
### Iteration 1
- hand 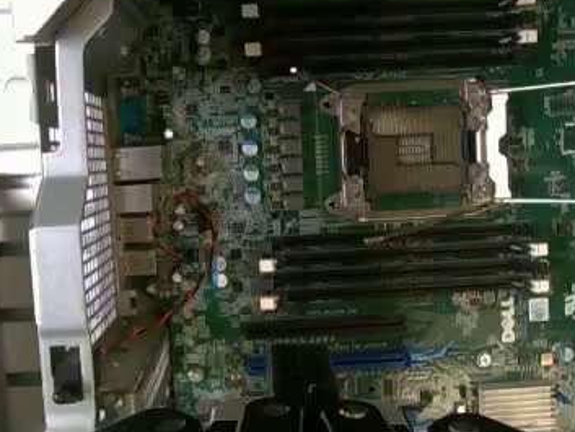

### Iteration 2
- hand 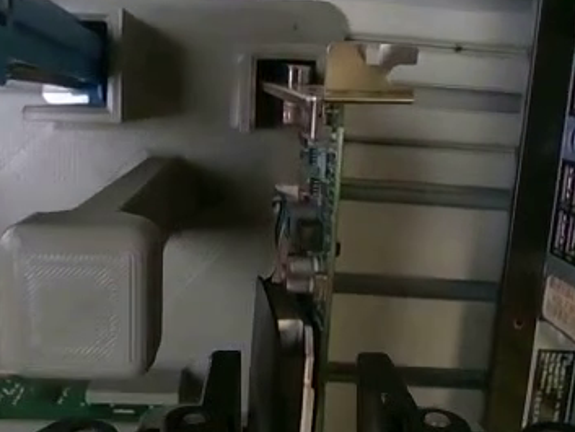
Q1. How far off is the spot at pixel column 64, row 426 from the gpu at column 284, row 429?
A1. 99 mm

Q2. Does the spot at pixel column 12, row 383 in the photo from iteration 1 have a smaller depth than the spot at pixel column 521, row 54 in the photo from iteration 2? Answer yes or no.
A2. No

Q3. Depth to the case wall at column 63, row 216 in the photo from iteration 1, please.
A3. 207 mm

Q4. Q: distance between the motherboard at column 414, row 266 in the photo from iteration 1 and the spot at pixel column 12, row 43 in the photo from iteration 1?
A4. 265 mm

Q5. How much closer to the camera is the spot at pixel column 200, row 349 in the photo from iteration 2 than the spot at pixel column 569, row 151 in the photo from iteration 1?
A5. 103 mm

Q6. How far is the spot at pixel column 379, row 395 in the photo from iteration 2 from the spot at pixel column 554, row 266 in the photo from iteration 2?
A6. 149 mm

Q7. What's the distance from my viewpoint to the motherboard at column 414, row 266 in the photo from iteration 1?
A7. 365 mm

